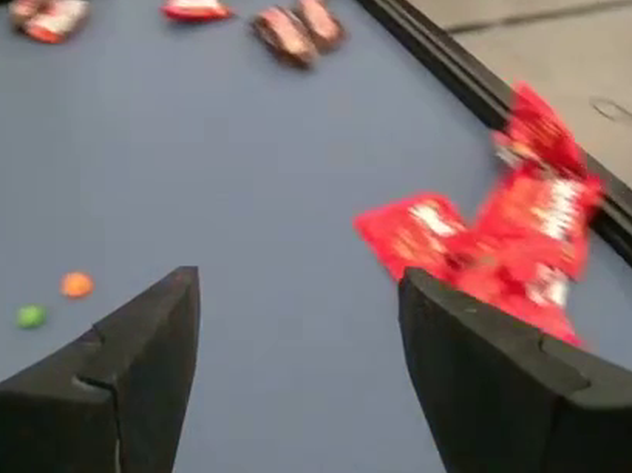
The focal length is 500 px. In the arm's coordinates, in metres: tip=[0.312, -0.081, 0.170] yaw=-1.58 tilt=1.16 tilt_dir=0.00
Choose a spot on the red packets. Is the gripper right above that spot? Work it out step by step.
Red packets: at (501, 254)
Going straight down, the gripper lands: below the image
Offset right in the image ≈ 0.132 m
Offset up in the image ≈ 0.126 m
Image right, in the arm's axes = (cos(yaw), sin(yaw)) = (cos(-1.58), sin(-1.58)) = (-0.009, -1.000)
Image up, in the arm's axes = (-sin(yaw), cos(yaw)) = (1.000, -0.009)
Move = offset right · image right + offset up · image up = 0.132 · (-0.009, -1.000) + 0.126 · (1.000, -0.009) = (0.125, -0.133) m
Target = tip + move = (0.312, -0.081) + (0.125, -0.133) = (0.437, -0.214) m
Distance to move = √(0.125² + (-0.133)²) = 0.183 m
Lined up (within 0.02 m)? 0.183 ≥ 0.02, so no
